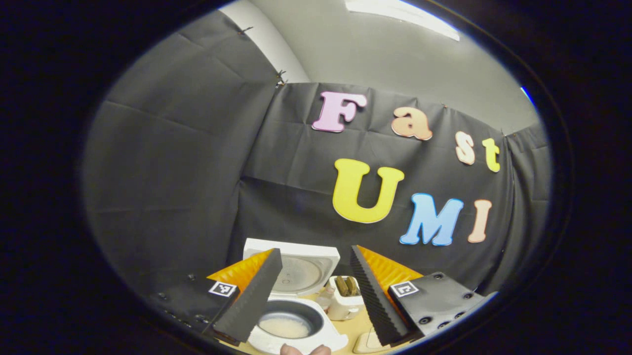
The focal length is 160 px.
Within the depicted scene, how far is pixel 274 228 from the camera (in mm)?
792

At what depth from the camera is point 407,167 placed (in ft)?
2.418

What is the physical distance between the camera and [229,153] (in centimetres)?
76.4

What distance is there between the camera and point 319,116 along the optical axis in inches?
36.07

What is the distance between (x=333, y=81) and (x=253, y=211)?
2922mm

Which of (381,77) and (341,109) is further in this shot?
(381,77)

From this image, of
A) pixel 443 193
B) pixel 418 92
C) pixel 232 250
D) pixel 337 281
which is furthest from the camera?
pixel 418 92

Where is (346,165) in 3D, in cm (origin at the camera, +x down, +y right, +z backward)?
(-8.6, 15.5, -78.8)

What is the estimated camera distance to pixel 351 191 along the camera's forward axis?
75.8 cm

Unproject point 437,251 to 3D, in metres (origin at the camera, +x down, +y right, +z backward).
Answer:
(0.464, 0.694, -0.614)

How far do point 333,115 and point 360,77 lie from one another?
206.2 cm

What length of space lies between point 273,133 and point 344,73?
226.6 cm

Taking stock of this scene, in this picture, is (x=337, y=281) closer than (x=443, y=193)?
Yes

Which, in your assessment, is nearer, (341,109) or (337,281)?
(337,281)

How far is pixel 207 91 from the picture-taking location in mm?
510

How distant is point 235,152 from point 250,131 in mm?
191

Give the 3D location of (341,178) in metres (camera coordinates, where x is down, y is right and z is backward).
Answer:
(-0.009, 0.125, -0.778)

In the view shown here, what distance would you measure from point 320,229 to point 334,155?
0.443 metres

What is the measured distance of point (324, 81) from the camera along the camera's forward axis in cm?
251.6

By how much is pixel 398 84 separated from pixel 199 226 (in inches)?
121.99

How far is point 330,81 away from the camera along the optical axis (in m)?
2.472

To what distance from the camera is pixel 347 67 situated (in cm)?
194.0

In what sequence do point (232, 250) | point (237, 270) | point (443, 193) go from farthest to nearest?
point (232, 250) → point (443, 193) → point (237, 270)
